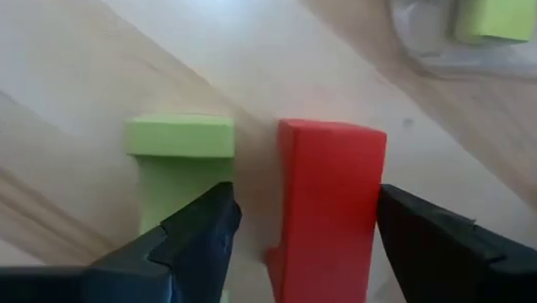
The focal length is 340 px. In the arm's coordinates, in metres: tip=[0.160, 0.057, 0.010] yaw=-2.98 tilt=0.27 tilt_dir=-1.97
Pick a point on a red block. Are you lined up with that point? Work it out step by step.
Red block: pixel (331, 151)
Spot straight below the gripper: (308, 197)
Offset right in the picture ≈ 0.005 m
Offset up in the picture ≈ 0.016 m
Picture right, in the arm's axes = (cos(yaw), sin(yaw)) = (cos(-2.98), sin(-2.98)) = (-0.987, -0.161)
Picture up, in the arm's axes = (-sin(yaw), cos(yaw)) = (0.161, -0.987)
Move = offset right × picture right + offset up × picture up = 0.005 × (-0.987, -0.161) + 0.016 × (0.161, -0.987) = (-0.002, -0.017) m
New position = tip + move = (0.160, 0.057) + (-0.002, -0.017) = (0.158, 0.040) m
Length of the move = √((-0.002)² + (-0.017)²) = 0.017 m
Lined up (within 0.02 m)? 0.017 < 0.02, so yes
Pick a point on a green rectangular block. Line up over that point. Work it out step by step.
Green rectangular block: pixel (500, 0)
Spot straight below the gripper: (308, 197)
Offset right in the picture ≈ 0.068 m
Offset up in the picture ≈ 0.066 m
Picture right, in the arm's axes = (cos(yaw), sin(yaw)) = (cos(-2.98), sin(-2.98)) = (-0.987, -0.161)
Picture up, in the arm's axes = (-sin(yaw), cos(yaw)) = (0.161, -0.987)
Move = offset right × picture right + offset up × picture up = 0.068 × (-0.987, -0.161) + 0.066 × (0.161, -0.987) = (-0.056, -0.076) m
New position = tip + move = (0.160, 0.057) + (-0.056, -0.076) = (0.104, -0.019) m
Length of the move = √((-0.056)² + (-0.076)²) = 0.094 m
Lined up already (within 0.02 m)? 0.094 ≥ 0.02, so no
